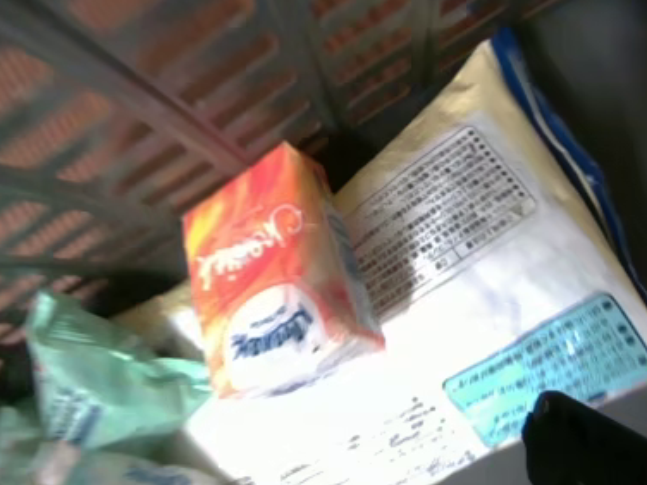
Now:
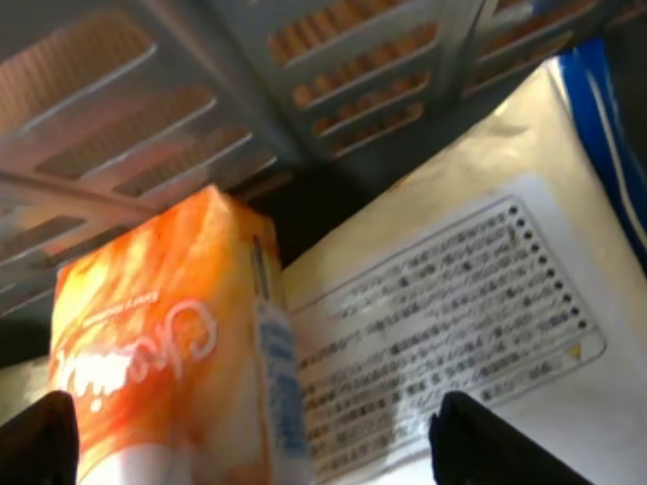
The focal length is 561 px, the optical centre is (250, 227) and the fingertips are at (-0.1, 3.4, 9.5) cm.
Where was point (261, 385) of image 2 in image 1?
[332, 245]
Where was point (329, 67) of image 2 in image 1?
[350, 60]
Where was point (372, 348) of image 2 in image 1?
[396, 228]
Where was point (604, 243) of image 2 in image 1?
[529, 145]
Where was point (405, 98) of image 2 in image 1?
[397, 79]
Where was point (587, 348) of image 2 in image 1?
[526, 208]
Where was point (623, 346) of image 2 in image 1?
[548, 204]
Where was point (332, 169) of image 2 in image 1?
[354, 134]
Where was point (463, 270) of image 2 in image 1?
[445, 173]
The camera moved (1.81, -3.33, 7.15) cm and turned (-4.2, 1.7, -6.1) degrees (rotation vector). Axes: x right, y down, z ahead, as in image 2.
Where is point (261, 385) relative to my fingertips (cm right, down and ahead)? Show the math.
In image 1: (332, 245)
Lens distortion: small
Corrected for the turn = (332, 245) rotated by (4.2, -1.7, 6.1) degrees = (315, 212)
Shift in y = 212 − 385 = -173 px
Pixels from centre = 212 − 227 = -15 px
Depth = (focal length × move down − pixels from centre × move ahead) ÷ shift = (561 × (-3.33) − (-15) × 7.15) ÷ (-173) = (-1868.13 − (-107.25)) ÷ (-173) = -1760.88 ÷ (-173) = 10.2 cm
Right of the camera = (x − centre x) × depth ÷ focal length = (261 − 250) × 10.2 ÷ 561 = 0.2 cm
Down from the camera = (y − centre y) × depth ÷ focal length = (385 − 227) × 10.2 ÷ 561 = 2.9 cm
From the fingertips = (right, down, depth) − fingertips = (0.2, 2.9, 10.2) − (-0.1, 3.4, 9.5) = (0.3, -0.5, 0.7) cm
Between the fingers? maybe
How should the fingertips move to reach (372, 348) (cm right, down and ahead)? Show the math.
In image 1: (396, 228)
Lens distortion: small
Corrected for the turn = (396, 228) rotated by (4.2, -1.7, 6.1) degrees = (380, 202)
Shift in y = 202 − 348 = -146 px
Pixels from centre = 202 − 227 = -25 px
Depth = (focal length × move down − pixels from centre × move ahead) ÷ shift = (561 × (-3.33) − (-25) × 7.15) ÷ (-146) = (-1868.13 − (-178.75)) ÷ (-146) = -1689.38 ÷ (-146) = 11.6 cm
Right of the camera = (x − centre x) × depth ÷ focal length = (372 − 250) × 11.6 ÷ 561 = 2.5 cm
Down from the camera = (y − centre y) × depth ÷ focal length = (348 − 227) × 11.6 ÷ 561 = 2.5 cm
From the fingertips = (right, down, depth) − fingertips = (2.5, 2.5, 11.6) − (-0.1, 3.4, 9.5) = (2.6, -0.9, 2.1) cm
Between the fingers? no
